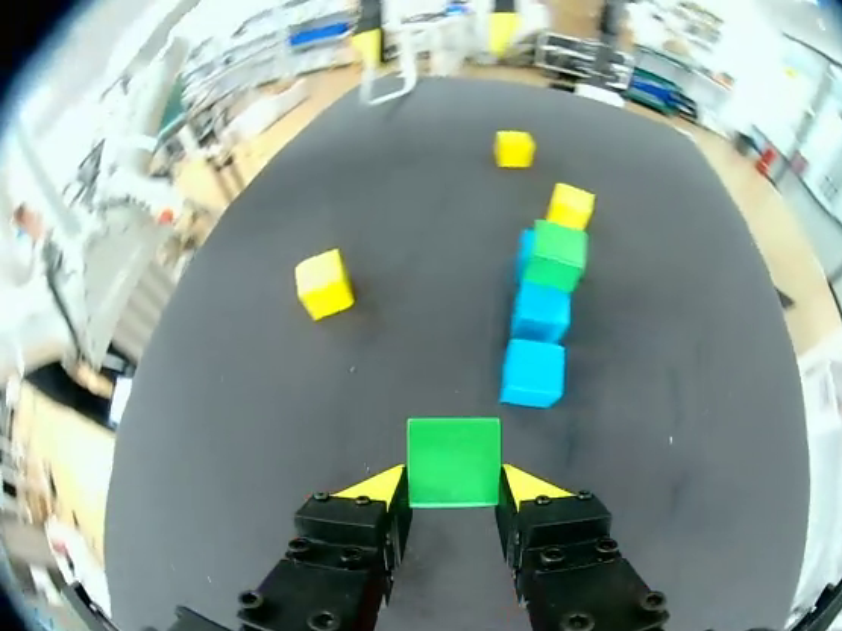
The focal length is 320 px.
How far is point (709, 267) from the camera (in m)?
0.252
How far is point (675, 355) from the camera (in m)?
0.208
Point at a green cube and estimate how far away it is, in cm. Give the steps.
Pixel: (452, 460)
Endpoints: (407, 463), (501, 463)
Apparent size = 501 - 407 = 94 px
Real size ≈ 3.0 cm
Depth = focal length * real size / apparent size = 320 * 3.0 / 94 = 10.2 cm
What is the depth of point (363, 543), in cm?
6.1
